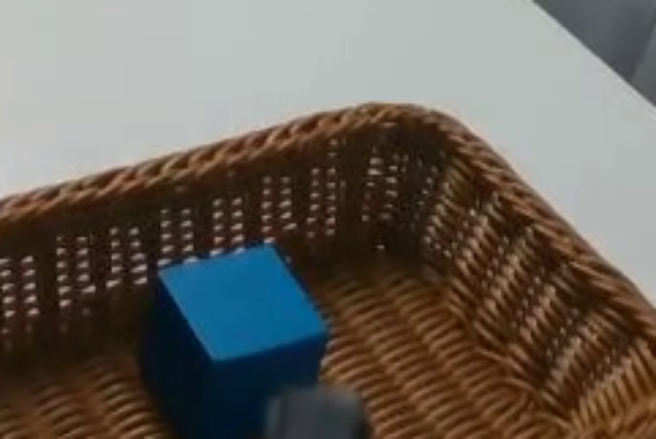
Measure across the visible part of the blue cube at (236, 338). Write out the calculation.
Physical size ≈ 7.4 cm
Opposite edges: (147, 383), (312, 300)
Apparent size = √((312 − 147)² + (383 − 300)²) = 185 px
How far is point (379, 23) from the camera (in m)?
0.906
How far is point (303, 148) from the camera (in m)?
0.703
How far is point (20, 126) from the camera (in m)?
0.777
